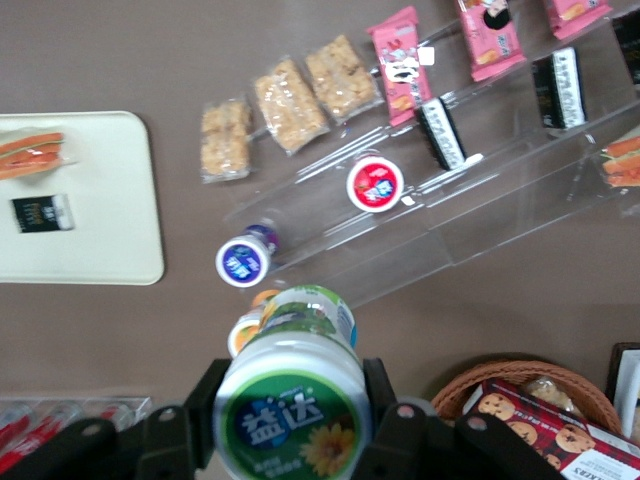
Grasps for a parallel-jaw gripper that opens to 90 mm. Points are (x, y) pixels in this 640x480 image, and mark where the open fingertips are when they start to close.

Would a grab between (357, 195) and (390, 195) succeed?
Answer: No

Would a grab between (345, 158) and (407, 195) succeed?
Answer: Yes

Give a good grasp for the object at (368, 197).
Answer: [[340, 193], [408, 170]]

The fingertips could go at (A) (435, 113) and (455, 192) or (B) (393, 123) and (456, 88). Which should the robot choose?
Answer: B

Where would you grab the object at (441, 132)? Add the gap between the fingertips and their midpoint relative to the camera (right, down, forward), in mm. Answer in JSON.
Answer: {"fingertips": [[415, 146], [460, 124]], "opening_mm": 52, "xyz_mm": [123, -114, 418]}

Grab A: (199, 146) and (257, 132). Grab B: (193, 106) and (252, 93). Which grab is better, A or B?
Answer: A

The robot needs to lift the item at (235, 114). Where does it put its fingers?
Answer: [[198, 142], [257, 136]]

